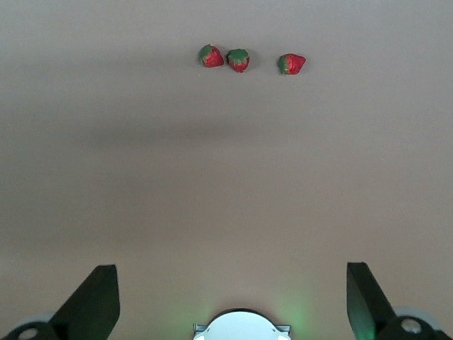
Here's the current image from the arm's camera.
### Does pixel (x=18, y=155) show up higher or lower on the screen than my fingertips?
higher

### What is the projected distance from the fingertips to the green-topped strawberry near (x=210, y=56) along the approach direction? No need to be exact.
42 centimetres

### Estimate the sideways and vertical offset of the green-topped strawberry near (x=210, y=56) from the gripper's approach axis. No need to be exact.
6 centimetres left and 12 centimetres up

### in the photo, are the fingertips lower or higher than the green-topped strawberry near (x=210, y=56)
lower

